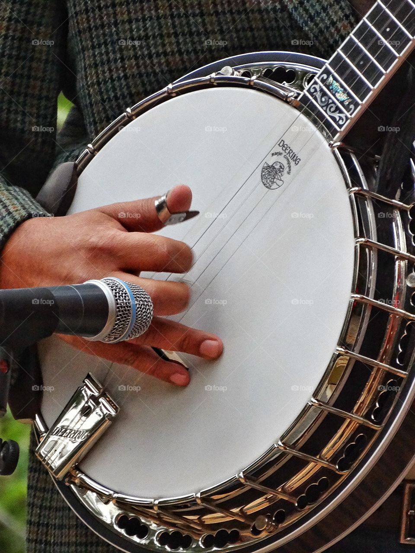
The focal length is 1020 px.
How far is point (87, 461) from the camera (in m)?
0.758
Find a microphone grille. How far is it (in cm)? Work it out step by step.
Location: (128, 310)
Edges: (127, 282), (129, 339)
Apparent size = √((129 − 127)² + (339 − 282)²) = 57 px
Real size ≈ 3.5 cm
Depth = focal length × real size ÷ apparent size = 1020 × 3.5 ÷ 57 = 62.6 cm
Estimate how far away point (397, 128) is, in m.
0.659
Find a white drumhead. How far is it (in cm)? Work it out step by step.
Location: (233, 286)
Edges: (178, 494), (264, 93)
Apparent size = √((264 − 178)² + (494 − 93)²) = 410 px
Real size ≈ 28.6 cm
Depth = focal length × real size ÷ apparent size = 1020 × 28.6 ÷ 410 = 71.2 cm
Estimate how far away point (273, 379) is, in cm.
67.1
